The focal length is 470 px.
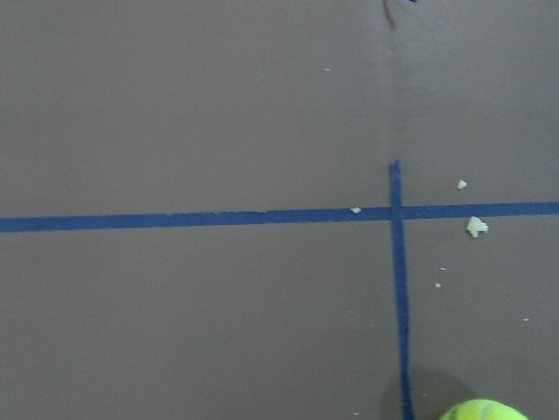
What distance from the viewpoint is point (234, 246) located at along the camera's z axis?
0.337 m

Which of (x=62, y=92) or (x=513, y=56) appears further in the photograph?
(x=513, y=56)

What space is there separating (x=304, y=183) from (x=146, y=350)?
0.528 ft

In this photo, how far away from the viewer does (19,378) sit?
305mm

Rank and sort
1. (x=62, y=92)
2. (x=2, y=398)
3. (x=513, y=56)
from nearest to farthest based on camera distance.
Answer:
1. (x=2, y=398)
2. (x=62, y=92)
3. (x=513, y=56)

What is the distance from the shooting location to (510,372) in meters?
0.356

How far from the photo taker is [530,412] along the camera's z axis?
1.164 feet

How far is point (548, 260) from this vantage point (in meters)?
0.372

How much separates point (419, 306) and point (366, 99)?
0.525ft

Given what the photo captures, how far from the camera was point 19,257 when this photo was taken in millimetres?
314

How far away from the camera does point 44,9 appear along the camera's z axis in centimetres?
33.6

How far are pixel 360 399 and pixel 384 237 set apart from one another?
0.384 feet

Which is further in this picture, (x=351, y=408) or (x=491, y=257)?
(x=491, y=257)

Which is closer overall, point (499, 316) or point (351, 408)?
point (351, 408)

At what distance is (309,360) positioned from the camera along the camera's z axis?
0.335 meters

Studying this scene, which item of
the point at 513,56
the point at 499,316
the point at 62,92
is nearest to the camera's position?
the point at 62,92

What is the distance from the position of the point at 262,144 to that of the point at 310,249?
0.278 feet

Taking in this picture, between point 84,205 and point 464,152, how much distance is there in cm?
28.5

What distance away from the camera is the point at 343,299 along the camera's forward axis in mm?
344

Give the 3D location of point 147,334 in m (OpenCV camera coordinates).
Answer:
(-0.090, 0.085, 0.321)

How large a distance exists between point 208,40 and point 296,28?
6.8 centimetres

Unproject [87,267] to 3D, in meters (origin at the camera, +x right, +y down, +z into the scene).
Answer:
(-0.131, 0.039, 0.320)

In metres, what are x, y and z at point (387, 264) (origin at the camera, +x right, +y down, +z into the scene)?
(0.080, 0.040, 0.352)
